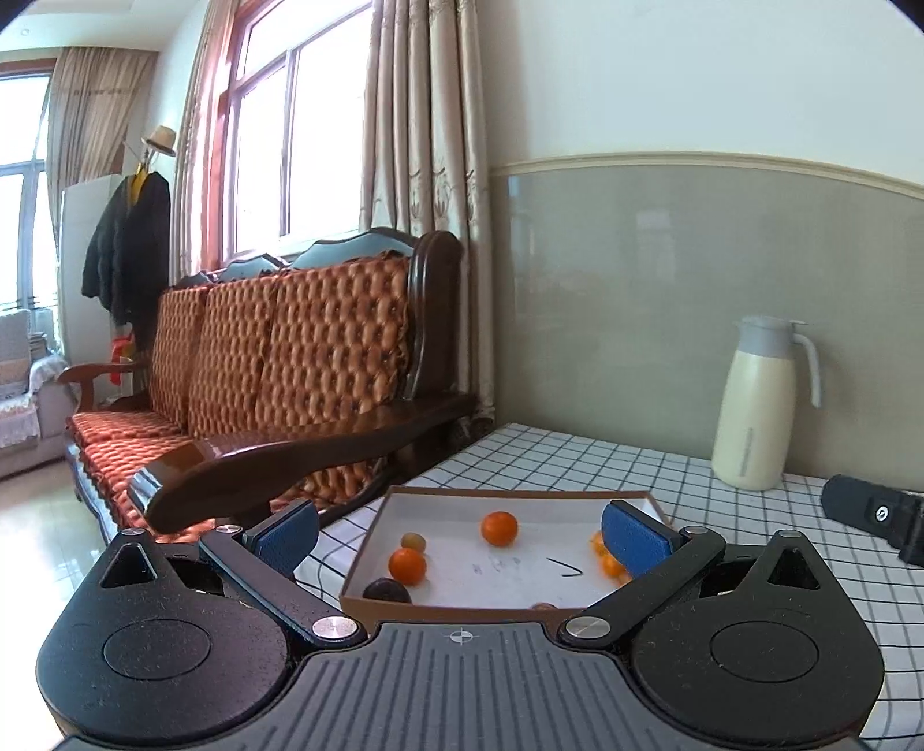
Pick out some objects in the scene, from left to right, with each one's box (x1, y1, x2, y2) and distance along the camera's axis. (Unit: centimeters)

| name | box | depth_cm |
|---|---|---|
| brown tufted wooden sofa | [59, 229, 474, 542] | 92.3 |
| black jacket | [81, 173, 170, 349] | 159.5 |
| beige hat | [142, 125, 177, 157] | 155.9 |
| beige curtain | [170, 0, 240, 283] | 144.7 |
| white tray | [341, 488, 667, 611] | 45.2 |
| beige curtain | [360, 0, 494, 418] | 85.6 |
| dark purple round fruit | [363, 577, 412, 604] | 36.1 |
| orange fruit | [388, 548, 427, 586] | 41.0 |
| small brown round fruit | [400, 532, 426, 554] | 45.8 |
| orange fruit | [480, 511, 518, 547] | 47.0 |
| orange fruit | [600, 552, 625, 578] | 41.9 |
| cream thermos jug | [712, 316, 821, 490] | 54.7 |

